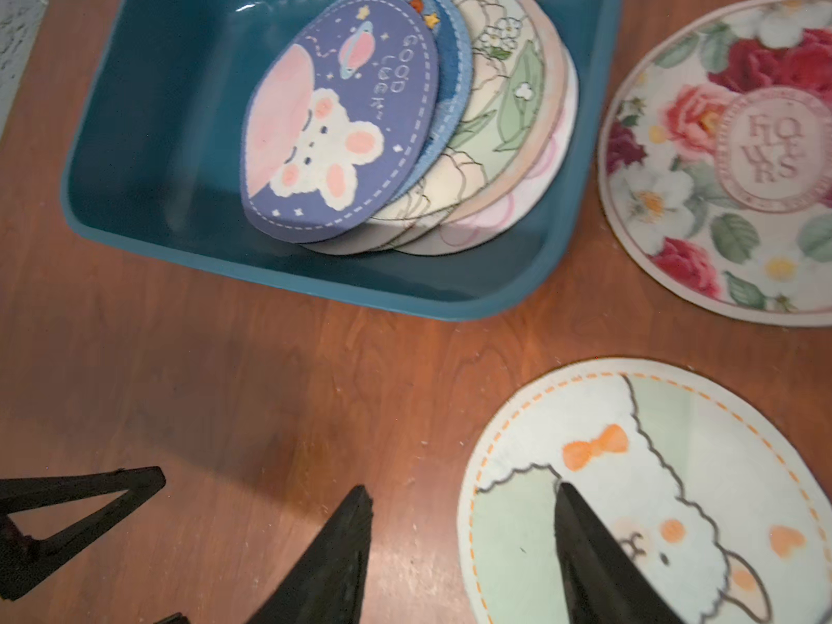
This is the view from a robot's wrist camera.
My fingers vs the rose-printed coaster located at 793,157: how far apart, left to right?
right by 17.1 centimetres
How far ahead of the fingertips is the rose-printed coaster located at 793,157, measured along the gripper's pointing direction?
13.6 centimetres
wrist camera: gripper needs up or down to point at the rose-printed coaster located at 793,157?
up
